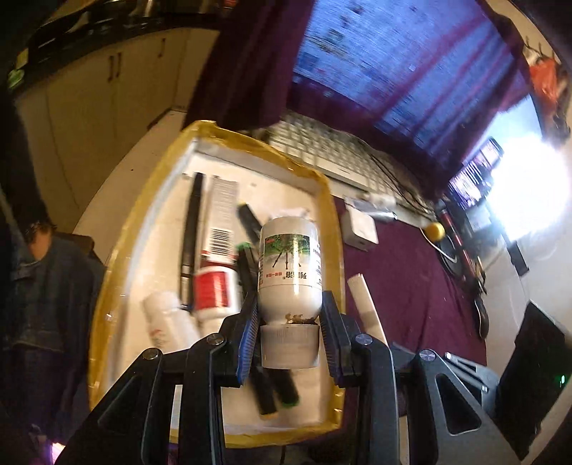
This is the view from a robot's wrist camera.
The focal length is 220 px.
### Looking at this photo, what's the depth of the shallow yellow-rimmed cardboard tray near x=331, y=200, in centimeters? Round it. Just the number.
26

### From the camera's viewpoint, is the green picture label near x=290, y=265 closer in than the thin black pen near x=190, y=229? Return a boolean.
True

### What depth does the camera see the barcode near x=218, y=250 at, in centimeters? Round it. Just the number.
17

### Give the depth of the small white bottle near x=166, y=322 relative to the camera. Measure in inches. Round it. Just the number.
5

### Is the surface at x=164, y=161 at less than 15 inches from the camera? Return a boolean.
True

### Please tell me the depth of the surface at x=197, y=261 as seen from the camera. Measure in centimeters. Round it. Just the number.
16

